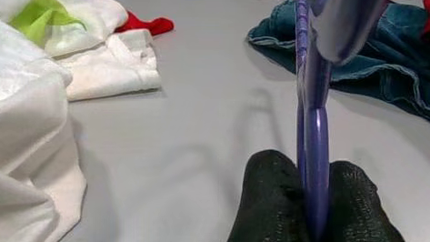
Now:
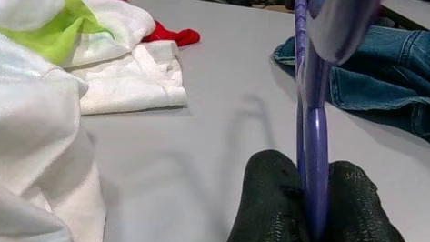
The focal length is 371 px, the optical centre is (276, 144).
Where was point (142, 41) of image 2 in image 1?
[115, 31]
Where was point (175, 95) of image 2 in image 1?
[149, 79]
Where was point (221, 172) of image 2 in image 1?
[196, 145]
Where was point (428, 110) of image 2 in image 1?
[395, 76]
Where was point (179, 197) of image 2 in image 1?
[155, 169]
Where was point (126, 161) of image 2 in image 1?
[103, 141]
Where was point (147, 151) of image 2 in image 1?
[123, 131]
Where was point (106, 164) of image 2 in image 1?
[84, 144]
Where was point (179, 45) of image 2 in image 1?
[153, 34]
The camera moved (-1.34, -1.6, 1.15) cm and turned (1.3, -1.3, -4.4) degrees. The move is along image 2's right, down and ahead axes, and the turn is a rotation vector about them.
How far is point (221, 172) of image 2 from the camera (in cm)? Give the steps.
Same point in image 1: (196, 145)
Lens distortion: small
Without the rotation = (196, 145) rotated by (-1.3, 1.3, 4.4) degrees = (205, 148)
Shift in y = 148 − 172 = -24 px
Pixels from centre = 148 − 144 = 4 px
Depth = (focal length × move down − pixels from centre × move ahead) ÷ shift = (371 × (-1.6) − 4 × 1.15) ÷ (-24) = (-593.6 − 4.6) ÷ (-24) = -598.2 ÷ (-24) = 24.9 cm
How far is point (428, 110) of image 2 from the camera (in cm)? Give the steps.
Same point in image 1: (395, 76)
Lens distortion: small
Without the rotation = (395, 76) rotated by (-1.3, 1.3, 4.4) degrees = (408, 94)
Shift in x = 408 − 428 = -20 px
Pixels from centre = 408 − 276 = 132 px
Depth = (focal length × move right − pixels from centre × move ahead) ÷ shift = (371 × (-1.34) − 132 × 1.15) ÷ (-20) = (-497.14 − 151.8) ÷ (-20) = -648.94 ÷ (-20) = 32.4 cm
